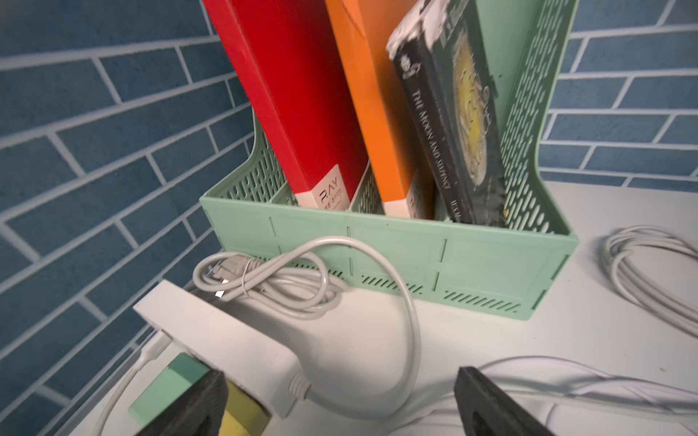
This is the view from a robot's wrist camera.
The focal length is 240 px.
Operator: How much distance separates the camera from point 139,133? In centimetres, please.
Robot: I'd say 25.2 cm.
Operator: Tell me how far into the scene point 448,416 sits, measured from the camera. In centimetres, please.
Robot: About 16.6 cm.
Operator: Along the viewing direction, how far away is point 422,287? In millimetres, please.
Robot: About 225 mm from the camera.
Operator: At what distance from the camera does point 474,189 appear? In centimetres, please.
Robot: It's about 19.0 cm away.
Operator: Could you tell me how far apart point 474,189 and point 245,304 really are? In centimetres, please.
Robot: About 23.3 cm.
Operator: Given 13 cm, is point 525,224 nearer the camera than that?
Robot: No
